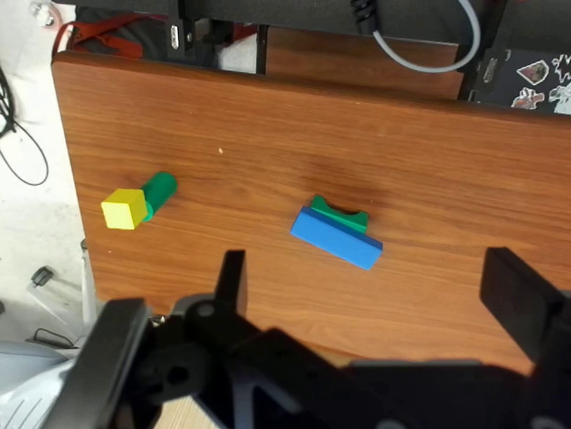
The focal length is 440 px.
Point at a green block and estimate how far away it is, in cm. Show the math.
Position in the image: (341, 215)
Endpoints: (313, 198), (367, 224)
Size in pixels = √((367 − 313)² + (224 − 198)²) = 60 px
Physical size ≈ 6.2 cm
Distance = focal length × physical size ÷ size in pixels = 440 × 6.2 ÷ 60 = 45.5 cm
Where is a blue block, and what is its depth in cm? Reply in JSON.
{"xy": [336, 238], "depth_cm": 43.1}
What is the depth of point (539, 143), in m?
0.39
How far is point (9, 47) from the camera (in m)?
1.26
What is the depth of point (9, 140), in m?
1.43
